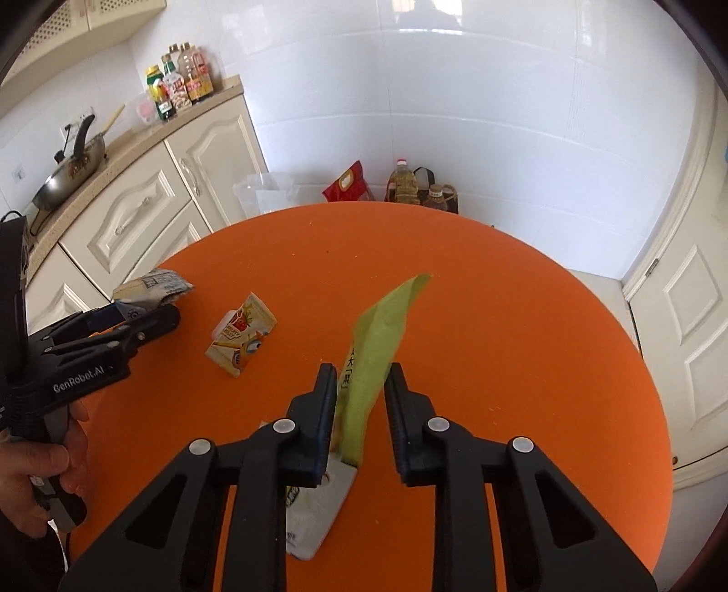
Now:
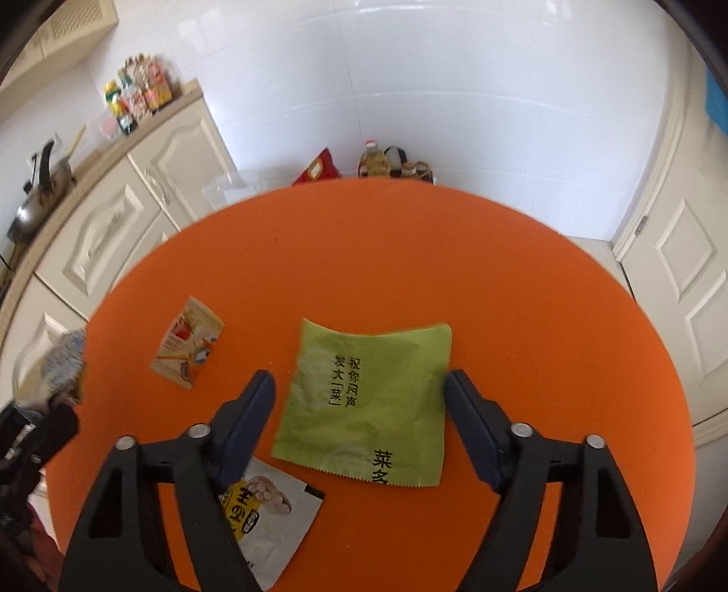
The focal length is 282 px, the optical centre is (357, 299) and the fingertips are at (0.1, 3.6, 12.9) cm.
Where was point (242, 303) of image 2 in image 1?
[296, 303]
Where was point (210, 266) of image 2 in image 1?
[264, 263]
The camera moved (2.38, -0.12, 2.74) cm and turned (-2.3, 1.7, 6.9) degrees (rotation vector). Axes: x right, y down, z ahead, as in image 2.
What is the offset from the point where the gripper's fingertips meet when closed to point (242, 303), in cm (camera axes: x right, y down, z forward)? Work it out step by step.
Same point in image 1: (296, 303)
Lens distortion: too large to triangulate
Estimated depth ≈ 17.3 cm
Right of the camera ≈ -7.5 cm
Down from the camera ≈ 0.2 cm
Offset = (right, down, depth) - fingertips = (-7.5, 0.2, 17.3) - (0.1, 3.6, 12.9) = (-7.6, -3.4, 4.4) cm
If I closed now, would that point be between the fingertips? no
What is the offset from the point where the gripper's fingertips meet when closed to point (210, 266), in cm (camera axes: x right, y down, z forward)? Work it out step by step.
Same point in image 1: (264, 263)
Lens distortion: too large to triangulate
Estimated depth ≈ 20.1 cm
Right of the camera ≈ -11.7 cm
Down from the camera ≈ -2.7 cm
Offset = (right, down, depth) - fingertips = (-11.7, -2.7, 20.1) - (0.1, 3.6, 12.9) = (-11.8, -6.3, 7.2) cm
If I closed now, would that point be between the fingertips? no
